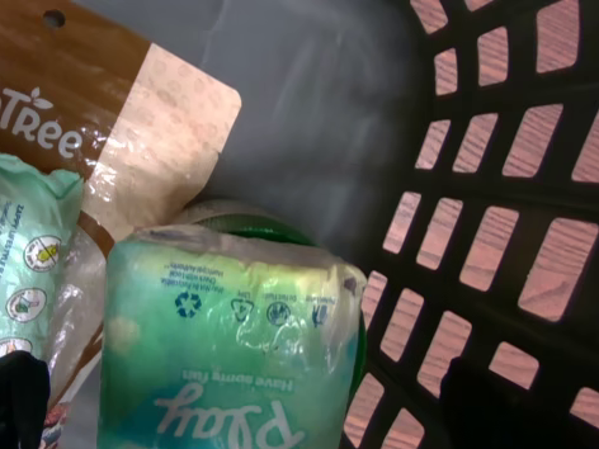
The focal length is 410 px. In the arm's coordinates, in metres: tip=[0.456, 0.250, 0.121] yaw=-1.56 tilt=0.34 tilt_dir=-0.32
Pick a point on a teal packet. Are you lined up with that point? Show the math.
Teal packet: at (231, 315)
Spot straight below the gripper: (235, 375)
Gap right in the image ≈ -0.002 m
Gap up in the image ≈ 0.020 m
Image right, in the arm's axes = (cos(yaw), sin(yaw)) = (cos(-1.56), sin(-1.56)) = (0.011, -1.000)
Image up, in the arm's axes = (-sin(yaw), cos(yaw)) = (1.000, 0.011)
Move = gap right · image right + gap up · image up = -0.002 · (0.011, -1.000) + 0.020 · (1.000, 0.011) = (0.020, 0.002) m
New position = tip + move = (0.456, 0.250) + (0.020, 0.002) = (0.476, 0.252) m
Distance to move = √(0.020² + 0.002²) = 0.02010 m
Lined up (within 0.02 m)? 0.02010 ≥ 0.02, so no
